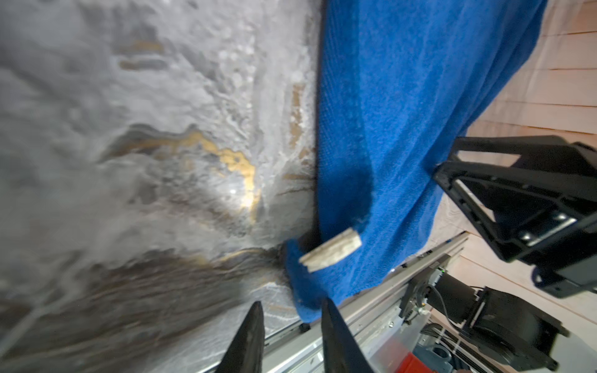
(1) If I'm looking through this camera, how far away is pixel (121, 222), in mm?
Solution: 59 mm
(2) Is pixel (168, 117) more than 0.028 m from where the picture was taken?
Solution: yes
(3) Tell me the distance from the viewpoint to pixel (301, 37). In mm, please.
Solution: 72 mm
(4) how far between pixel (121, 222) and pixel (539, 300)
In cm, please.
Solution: 81.6 cm
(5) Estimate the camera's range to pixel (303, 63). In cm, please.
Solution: 7.6 cm
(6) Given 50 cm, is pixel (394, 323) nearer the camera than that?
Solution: yes
